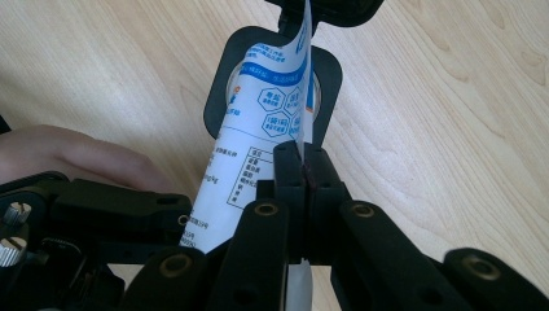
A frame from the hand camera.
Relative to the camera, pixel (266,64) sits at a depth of fourteen centimetres.
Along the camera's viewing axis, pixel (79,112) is twenty-four centimetres out.
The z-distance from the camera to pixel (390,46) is twenty-six centimetres.
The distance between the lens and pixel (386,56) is twenty-six centimetres.
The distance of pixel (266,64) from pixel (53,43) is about twenty-two centimetres.
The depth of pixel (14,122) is twenty-four centimetres.
